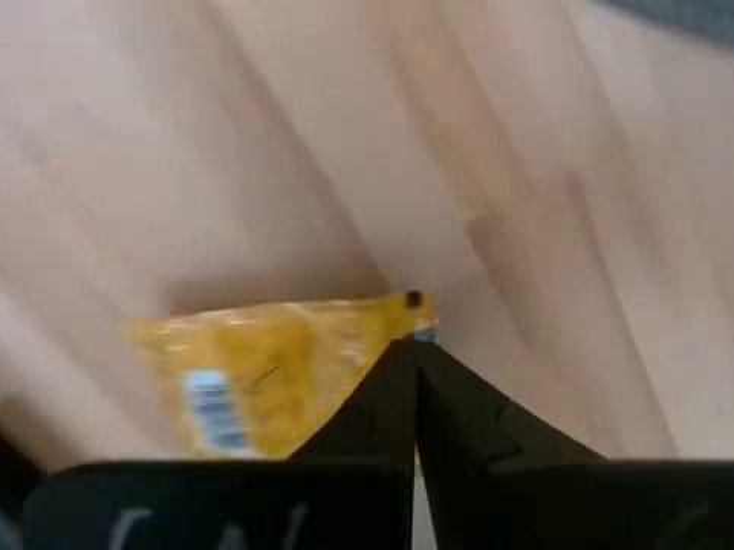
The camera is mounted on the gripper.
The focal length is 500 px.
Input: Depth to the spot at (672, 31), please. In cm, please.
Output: Approximately 9.2 cm.
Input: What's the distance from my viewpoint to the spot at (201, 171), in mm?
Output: Somewhere near 114 mm.
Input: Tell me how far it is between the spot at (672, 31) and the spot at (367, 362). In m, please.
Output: Roughly 0.093 m.
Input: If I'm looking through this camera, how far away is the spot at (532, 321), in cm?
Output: About 12.3 cm.
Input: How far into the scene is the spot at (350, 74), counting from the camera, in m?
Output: The depth is 0.102 m.
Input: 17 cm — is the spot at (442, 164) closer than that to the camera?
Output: yes
